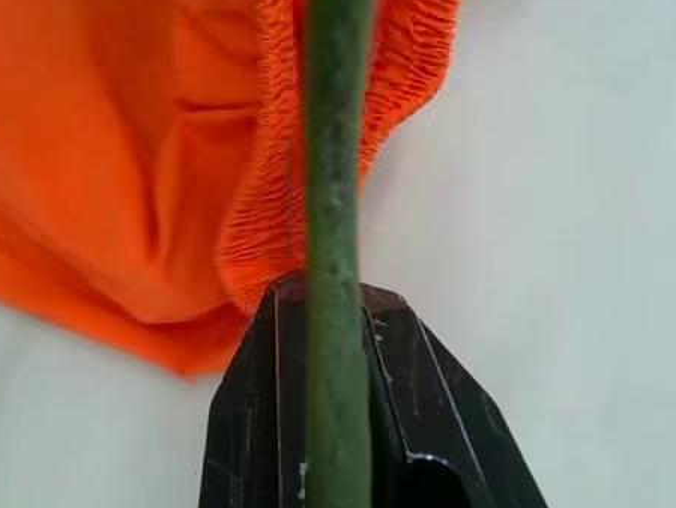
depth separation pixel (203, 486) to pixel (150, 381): 4.8 inches
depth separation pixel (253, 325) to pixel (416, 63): 0.8 inches
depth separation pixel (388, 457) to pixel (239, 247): 1.7 inches
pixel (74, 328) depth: 6.8 inches
